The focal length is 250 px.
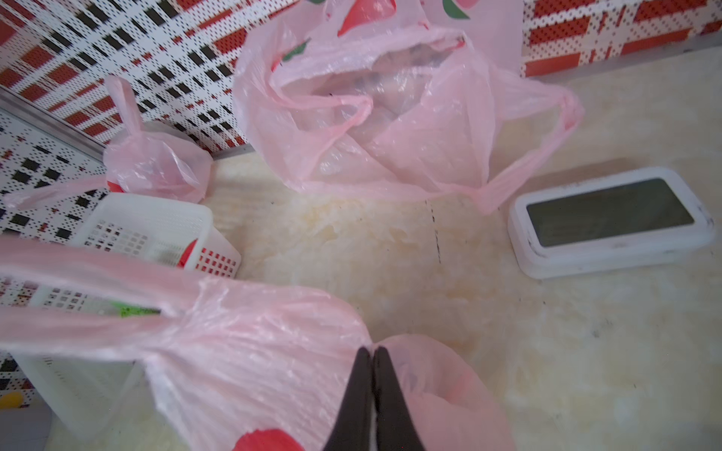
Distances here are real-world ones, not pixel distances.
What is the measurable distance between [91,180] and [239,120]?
43.0 cm

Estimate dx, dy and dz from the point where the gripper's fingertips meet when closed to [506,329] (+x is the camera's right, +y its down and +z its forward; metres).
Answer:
(0.146, 0.048, 0.160)

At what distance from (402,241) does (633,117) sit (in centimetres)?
30.7

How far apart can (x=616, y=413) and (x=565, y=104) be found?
0.25m

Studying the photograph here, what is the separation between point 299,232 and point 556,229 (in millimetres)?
326

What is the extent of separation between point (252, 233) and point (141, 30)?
351 millimetres

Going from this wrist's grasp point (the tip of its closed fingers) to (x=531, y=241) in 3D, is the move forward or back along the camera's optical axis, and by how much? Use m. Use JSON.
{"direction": "forward", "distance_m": 0.141}

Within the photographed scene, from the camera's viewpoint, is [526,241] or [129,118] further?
[129,118]

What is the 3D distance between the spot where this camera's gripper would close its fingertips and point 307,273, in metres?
0.28

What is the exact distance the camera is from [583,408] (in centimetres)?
21.3

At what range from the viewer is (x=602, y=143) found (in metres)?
0.30

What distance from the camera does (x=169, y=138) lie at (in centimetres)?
50.2

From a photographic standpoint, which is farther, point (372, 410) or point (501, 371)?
point (501, 371)

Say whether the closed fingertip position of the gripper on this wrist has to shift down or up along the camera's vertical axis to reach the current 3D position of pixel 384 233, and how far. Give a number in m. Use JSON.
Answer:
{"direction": "up", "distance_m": 0.038}

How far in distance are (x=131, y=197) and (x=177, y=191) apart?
0.07 metres

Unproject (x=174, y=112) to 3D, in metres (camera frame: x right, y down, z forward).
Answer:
(-0.396, -0.222, 0.537)

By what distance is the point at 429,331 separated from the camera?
279 mm

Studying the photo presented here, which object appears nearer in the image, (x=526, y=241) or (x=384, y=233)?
(x=526, y=241)

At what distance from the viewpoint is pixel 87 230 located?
477 mm

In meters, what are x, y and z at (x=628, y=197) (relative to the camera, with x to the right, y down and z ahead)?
(0.238, -0.022, 0.224)

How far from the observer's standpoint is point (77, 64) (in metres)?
0.47

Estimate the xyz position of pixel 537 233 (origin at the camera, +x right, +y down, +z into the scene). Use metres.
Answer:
(0.166, 0.008, 0.238)

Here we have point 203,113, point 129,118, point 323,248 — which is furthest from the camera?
point 203,113

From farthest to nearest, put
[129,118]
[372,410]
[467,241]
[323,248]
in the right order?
[129,118]
[323,248]
[467,241]
[372,410]

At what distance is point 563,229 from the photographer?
0.23m

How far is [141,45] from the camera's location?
0.43m

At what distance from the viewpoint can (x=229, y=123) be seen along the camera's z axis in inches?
21.34
